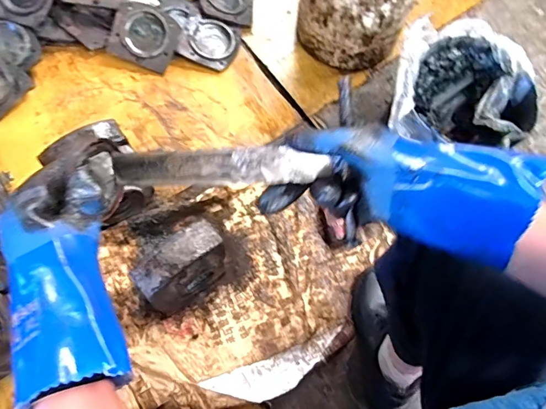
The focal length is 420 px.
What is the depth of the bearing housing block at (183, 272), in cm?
72.6
